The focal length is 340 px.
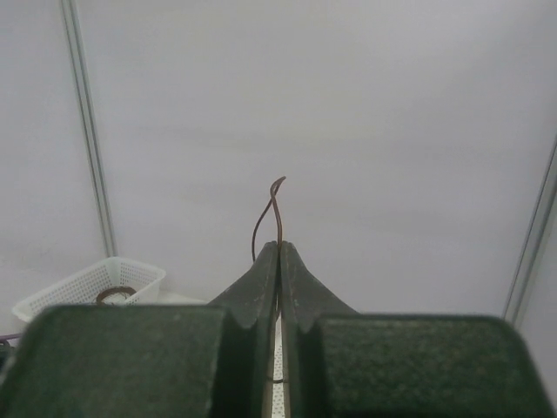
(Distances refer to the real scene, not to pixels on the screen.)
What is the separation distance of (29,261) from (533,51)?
128.9 centimetres

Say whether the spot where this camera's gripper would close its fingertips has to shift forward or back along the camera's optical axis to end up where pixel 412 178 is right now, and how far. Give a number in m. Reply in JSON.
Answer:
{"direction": "forward", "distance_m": 0.617}

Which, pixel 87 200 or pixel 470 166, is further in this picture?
pixel 87 200

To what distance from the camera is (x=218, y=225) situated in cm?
100.0

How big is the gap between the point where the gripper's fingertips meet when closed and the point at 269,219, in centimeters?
78.5

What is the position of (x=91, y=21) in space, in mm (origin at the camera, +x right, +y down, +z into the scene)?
(-520, -532, 931)

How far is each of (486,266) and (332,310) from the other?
2.751ft

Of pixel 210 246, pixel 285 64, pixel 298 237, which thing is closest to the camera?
pixel 285 64

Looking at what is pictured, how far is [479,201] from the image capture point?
73.2 cm

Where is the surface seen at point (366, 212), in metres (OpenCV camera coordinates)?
(0.213, -0.001, 0.830)

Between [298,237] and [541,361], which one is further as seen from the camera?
[298,237]

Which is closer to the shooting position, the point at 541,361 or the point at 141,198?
the point at 541,361

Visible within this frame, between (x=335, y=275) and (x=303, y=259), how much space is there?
97 millimetres

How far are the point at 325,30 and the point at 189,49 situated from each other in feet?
1.150

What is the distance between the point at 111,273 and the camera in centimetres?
117.2

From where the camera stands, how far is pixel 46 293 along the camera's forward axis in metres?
0.983

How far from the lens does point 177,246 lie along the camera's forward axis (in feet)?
3.565

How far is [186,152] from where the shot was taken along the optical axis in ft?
3.144

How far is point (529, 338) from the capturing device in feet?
2.245

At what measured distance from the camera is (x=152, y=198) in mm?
1059

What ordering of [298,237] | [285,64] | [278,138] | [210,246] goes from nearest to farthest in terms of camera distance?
[285,64]
[278,138]
[298,237]
[210,246]

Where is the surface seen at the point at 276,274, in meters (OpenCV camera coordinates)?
(-0.001, 0.019, 0.106)

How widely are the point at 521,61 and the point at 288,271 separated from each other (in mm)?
755

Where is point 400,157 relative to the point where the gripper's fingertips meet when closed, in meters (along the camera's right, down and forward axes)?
(0.274, -0.144, 0.612)

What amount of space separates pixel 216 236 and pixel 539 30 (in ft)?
2.856

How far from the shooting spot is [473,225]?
752mm

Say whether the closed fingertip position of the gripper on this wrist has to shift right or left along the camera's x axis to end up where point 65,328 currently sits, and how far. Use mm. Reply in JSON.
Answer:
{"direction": "left", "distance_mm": 20}
